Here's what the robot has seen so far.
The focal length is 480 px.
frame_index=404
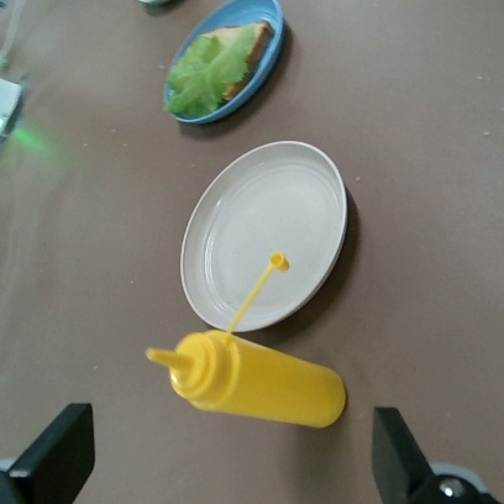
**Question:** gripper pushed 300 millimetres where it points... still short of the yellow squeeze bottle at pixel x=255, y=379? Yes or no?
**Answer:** No

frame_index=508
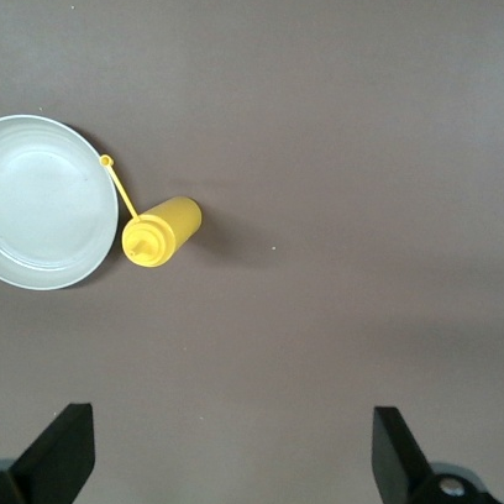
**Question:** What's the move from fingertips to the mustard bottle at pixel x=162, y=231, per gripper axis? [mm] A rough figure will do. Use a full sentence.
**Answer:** To touch the mustard bottle at pixel x=162, y=231, the robot must shift its gripper 79 millimetres to the left, 40 millimetres up and 258 millimetres forward.

